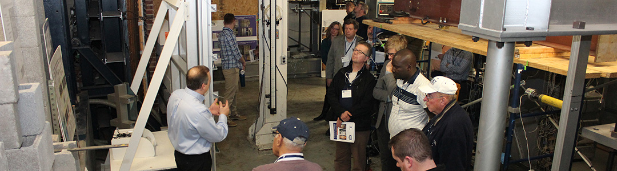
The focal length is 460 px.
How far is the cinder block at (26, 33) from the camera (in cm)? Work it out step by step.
Opposite edges: (28, 15), (28, 47)
Physical size ≈ 22.2 cm
Size in the image = 47 − 15 = 32 px
Distance from the camera = focal length × physical size / size in the image = 460 × 22.2 / 32 = 319.1 cm
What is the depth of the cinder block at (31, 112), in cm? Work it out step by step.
Opposite edges: (28, 83), (34, 134)
Physical size ≈ 23.6 cm
Size in the image = √((34 − 28)² + (134 − 83)²) = 51 px
Distance from the camera = focal length × physical size / size in the image = 460 × 23.6 / 51 = 212.9 cm
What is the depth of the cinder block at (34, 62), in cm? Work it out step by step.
Opposite edges: (30, 47), (35, 82)
Physical size ≈ 24.9 cm
Size in the image = √((35 − 30)² + (82 − 47)²) = 35 px
Distance from the camera = focal length × physical size / size in the image = 460 × 24.9 / 35 = 327.3 cm
